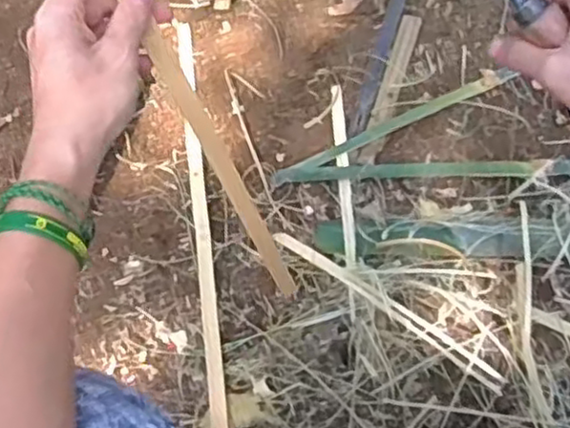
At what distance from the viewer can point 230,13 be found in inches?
43.26

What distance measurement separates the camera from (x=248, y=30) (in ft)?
3.548

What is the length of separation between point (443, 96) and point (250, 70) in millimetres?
288

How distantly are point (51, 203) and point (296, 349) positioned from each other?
0.533m

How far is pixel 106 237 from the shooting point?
0.953 metres

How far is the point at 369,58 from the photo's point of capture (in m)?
1.039

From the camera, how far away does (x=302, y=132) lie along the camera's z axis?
1023 mm

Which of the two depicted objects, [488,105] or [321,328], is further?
[488,105]

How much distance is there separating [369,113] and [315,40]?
0.143m

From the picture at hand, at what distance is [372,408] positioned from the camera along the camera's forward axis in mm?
837

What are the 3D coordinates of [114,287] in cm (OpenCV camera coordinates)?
(-22.4, 9.6, 92.5)

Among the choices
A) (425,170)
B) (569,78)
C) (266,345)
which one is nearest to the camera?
(569,78)

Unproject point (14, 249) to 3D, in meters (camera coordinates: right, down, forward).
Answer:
(-0.141, 0.019, 0.368)

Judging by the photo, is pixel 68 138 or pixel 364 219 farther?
pixel 364 219

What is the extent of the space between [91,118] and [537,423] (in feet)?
2.058

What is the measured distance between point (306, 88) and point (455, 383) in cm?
47.2

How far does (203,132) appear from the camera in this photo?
0.550 m

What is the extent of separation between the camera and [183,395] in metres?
0.859

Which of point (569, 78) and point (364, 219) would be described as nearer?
point (569, 78)

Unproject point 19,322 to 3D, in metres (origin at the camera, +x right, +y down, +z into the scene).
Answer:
(-0.132, 0.054, 0.351)

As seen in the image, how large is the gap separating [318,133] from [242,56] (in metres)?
0.171

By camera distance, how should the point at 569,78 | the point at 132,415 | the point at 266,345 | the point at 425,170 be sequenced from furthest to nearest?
1. the point at 425,170
2. the point at 266,345
3. the point at 569,78
4. the point at 132,415

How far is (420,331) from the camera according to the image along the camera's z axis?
2.728 feet
